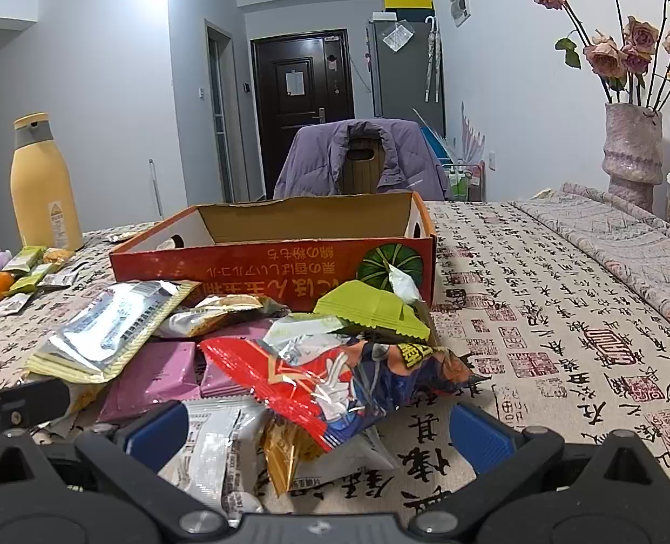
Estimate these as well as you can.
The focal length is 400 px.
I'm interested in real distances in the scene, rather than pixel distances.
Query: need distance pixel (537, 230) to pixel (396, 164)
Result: About 74.0 centimetres
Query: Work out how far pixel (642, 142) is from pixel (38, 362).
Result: About 89.3 centimetres
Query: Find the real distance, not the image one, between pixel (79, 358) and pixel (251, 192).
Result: About 445.4 centimetres
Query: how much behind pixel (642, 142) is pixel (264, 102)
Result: About 401.8 centimetres
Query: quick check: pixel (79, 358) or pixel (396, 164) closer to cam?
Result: Pixel (79, 358)
